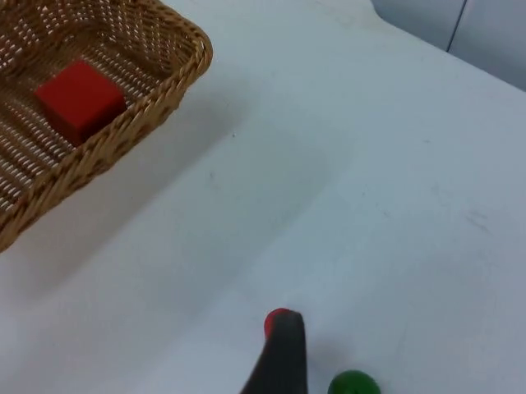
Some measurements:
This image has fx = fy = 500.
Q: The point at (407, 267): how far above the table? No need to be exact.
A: 0 cm
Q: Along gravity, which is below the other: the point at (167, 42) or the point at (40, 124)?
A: The point at (40, 124)
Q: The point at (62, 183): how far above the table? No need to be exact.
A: 10 cm
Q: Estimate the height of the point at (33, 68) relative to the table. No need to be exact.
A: 4 cm
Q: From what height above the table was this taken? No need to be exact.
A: 44 cm
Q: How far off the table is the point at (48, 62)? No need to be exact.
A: 4 cm
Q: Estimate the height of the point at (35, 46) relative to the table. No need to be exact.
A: 5 cm
